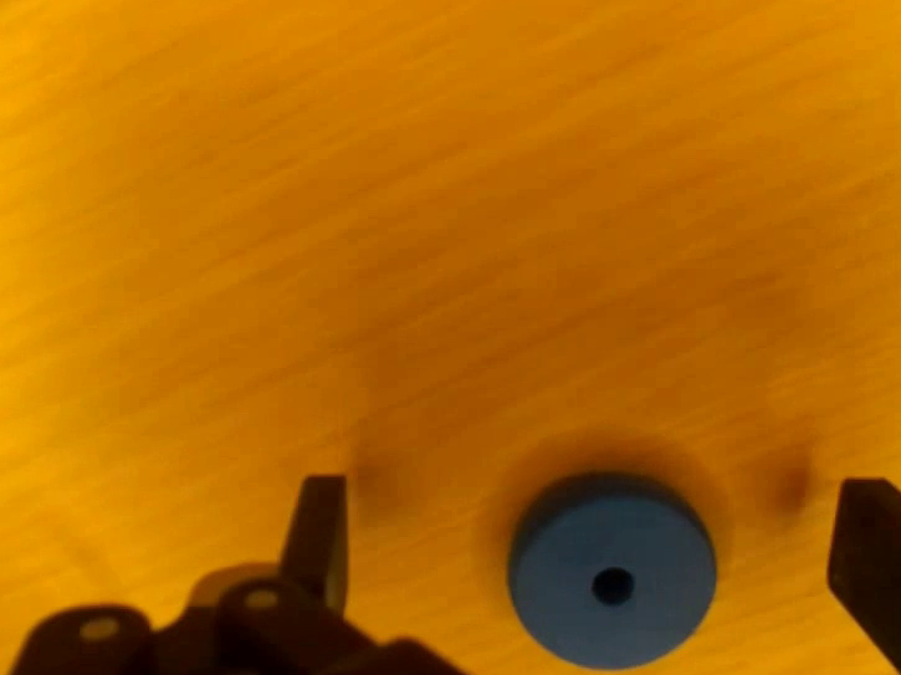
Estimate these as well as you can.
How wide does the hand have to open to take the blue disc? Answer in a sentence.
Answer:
The width of the blue disc is 0.038 m.
